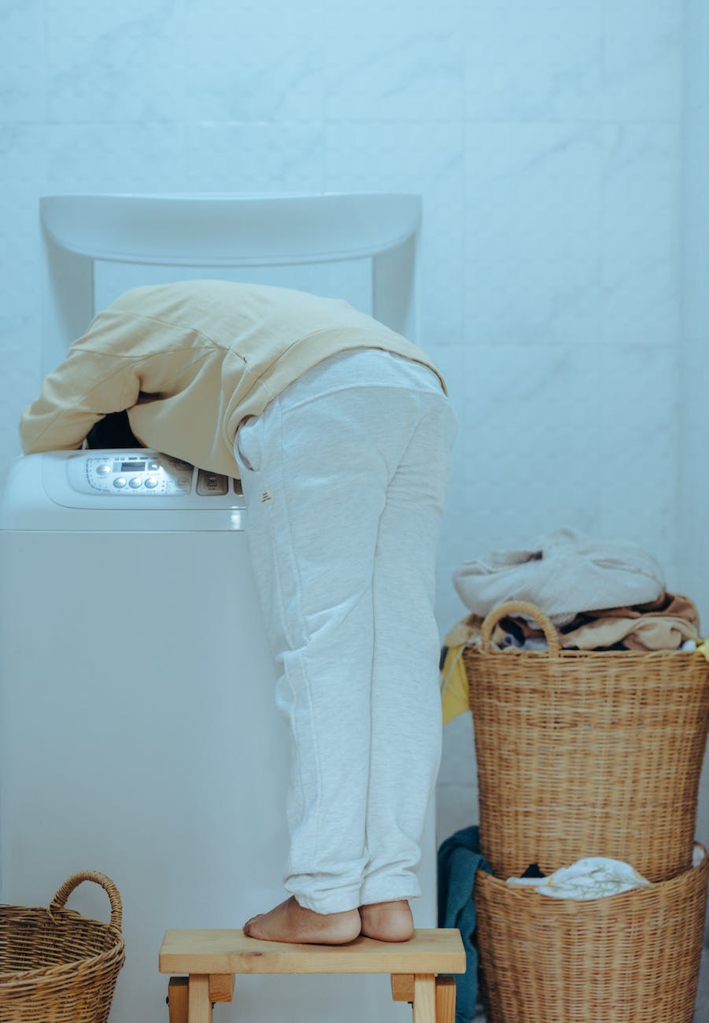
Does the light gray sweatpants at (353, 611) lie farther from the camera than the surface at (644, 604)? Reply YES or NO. NO
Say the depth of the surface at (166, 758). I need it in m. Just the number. 2.450
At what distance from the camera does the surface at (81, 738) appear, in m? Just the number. 2.450
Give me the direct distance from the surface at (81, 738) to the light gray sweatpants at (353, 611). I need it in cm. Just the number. 52.9
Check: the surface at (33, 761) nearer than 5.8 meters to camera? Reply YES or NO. YES
